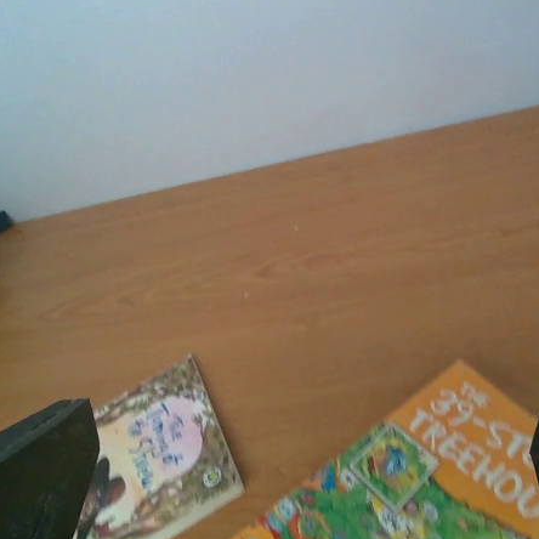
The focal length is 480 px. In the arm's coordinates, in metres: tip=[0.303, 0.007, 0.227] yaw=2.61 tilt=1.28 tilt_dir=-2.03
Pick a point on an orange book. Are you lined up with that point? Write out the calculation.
Orange book: pixel (430, 478)
Spot straight below the gripper: below the image
Gap right in the image ≈ 0.022 m
Gap up in the image ≈ 0.067 m
Image right, in the arm's axes = (cos(yaw), sin(yaw)) = (cos(2.61), sin(2.61)) = (-0.862, 0.507)
Image up, in the arm's axes = (-sin(yaw), cos(yaw)) = (-0.507, -0.862)
Move = gap right × image right + gap up × image up = 0.022 × (-0.862, 0.507) + 0.067 × (-0.507, -0.862) = (-0.053, -0.047) m
Goal = tip + move = (0.303, 0.007) + (-0.053, -0.047) = (0.250, -0.040) m
Length of the move = √((-0.053)² + (-0.047)²) = 0.071 m
Lined up (within 0.02 m)? 0.071 ≥ 0.02, so no
